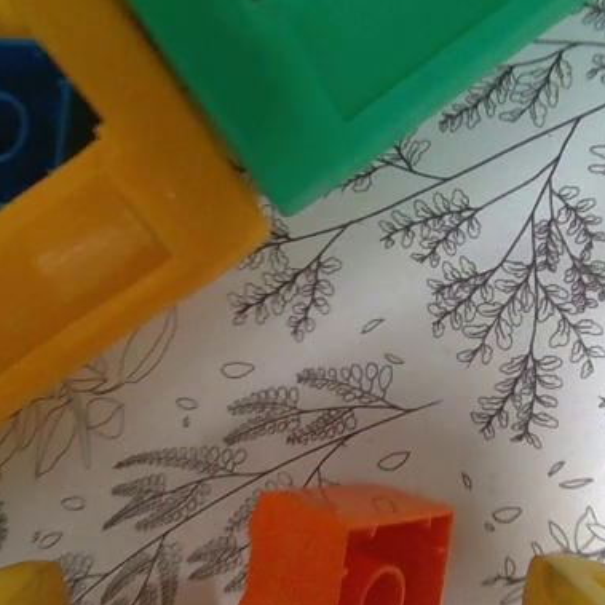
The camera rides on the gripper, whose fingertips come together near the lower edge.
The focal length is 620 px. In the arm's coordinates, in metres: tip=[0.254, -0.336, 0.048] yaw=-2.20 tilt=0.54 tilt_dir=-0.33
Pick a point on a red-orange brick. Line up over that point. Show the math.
Red-orange brick: pixel (350, 599)
Spot straight below the gripper: (297, 581)
Gap right in the picture ≈ 0.007 m
Gap up in the picture ≈ -0.004 m
Picture right, in the arm's axes = (cos(yaw), sin(yaw)) = (cos(-2.20), sin(-2.20)) = (-0.589, -0.808)
Picture up, in the arm's axes = (-sin(yaw), cos(yaw)) = (0.808, -0.589)
Move = gap right × picture right + gap up × picture up = 0.007 × (-0.589, -0.808) + (-0.004) × (0.808, -0.589) = (-0.007, -0.003) m
Target = tip + move = (0.254, -0.336) + (-0.007, -0.003) = (0.247, -0.339) m
Length of the move = √((-0.007)² + (-0.003)²) = 0.008 m
Lined up to begin with (within 0.02 m)? 0.008 < 0.02, so yes
